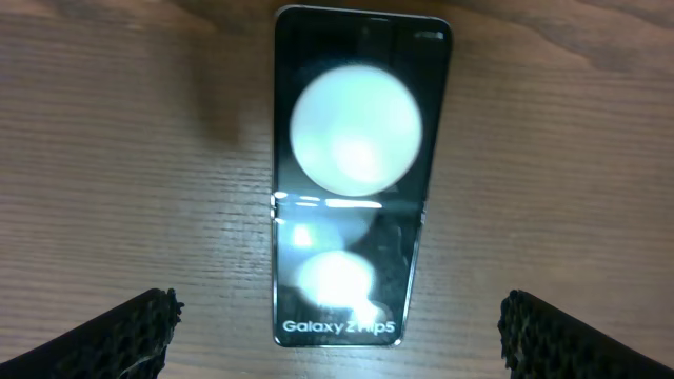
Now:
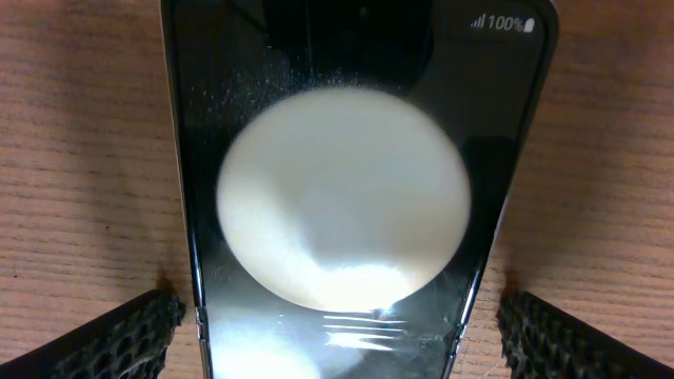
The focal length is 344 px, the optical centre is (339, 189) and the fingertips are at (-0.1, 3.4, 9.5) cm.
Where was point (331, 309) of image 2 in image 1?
[348, 193]
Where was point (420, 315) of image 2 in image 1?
[399, 196]
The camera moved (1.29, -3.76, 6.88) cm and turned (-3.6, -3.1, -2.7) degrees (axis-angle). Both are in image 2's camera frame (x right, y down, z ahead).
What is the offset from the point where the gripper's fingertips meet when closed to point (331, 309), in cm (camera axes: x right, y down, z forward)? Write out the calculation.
Same point in image 1: (348, 193)
Lens distortion: small
Without the rotation = (348, 193) rotated by (3.6, 3.1, 2.7) degrees = (367, 172)
Shift in y = 172 - 309 = -137 px
Pixels from centre = 172 - 189 = -17 px
Depth = (focal length · move down - pixels from centre · move ahead) / shift = (344 · (-3.76) - (-17) · 6.88) / (-137) = (-1293.44 - (-116.96)) / (-137) = -1176.48 / (-137) = 8.6 cm
Right of the camera = (x - centre x) · depth / focal length = (331 - 339) · 8.6 / 344 = -0.2 cm
Down from the camera = (y - centre y) · depth / focal length = (309 - 189) · 8.6 / 344 = 3.0 cm
From the fingertips = (right, down, depth) - fingertips = (-0.2, 3.0, 8.6) - (-0.1, 3.4, 9.5) = (-0.1, -0.4, -0.9) cm
Would the fingertips close on that exact spot? yes
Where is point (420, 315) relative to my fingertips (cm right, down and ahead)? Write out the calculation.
Same point in image 1: (399, 196)
Lens distortion: small
Without the rotation = (399, 196) rotated by (3.6, 3.1, 2.7) degrees = (419, 178)
Shift in y = 178 - 315 = -137 px
Pixels from centre = 178 - 189 = -11 px
Depth = (focal length · move down - pixels from centre · move ahead) / shift = (344 · (-3.76) - (-11) · 6.88) / (-137) = (-1293.44 - (-75.68)) / (-137) = -1217.76 / (-137) = 8.9 cm
Right of the camera = (x - centre x) · depth / focal length = (420 - 339) · 8.9 / 344 = 2.1 cm
Down from the camera = (y - centre y) · depth / focal length = (315 - 189) · 8.9 / 344 = 3.3 cm
From the fingertips = (right, down, depth) - fingertips = (2.1, 3.3, 8.9) - (-0.1, 3.4, 9.5) = (2.2, -0.1, -0.6) cm
Would the fingertips close on that exact spot? maybe
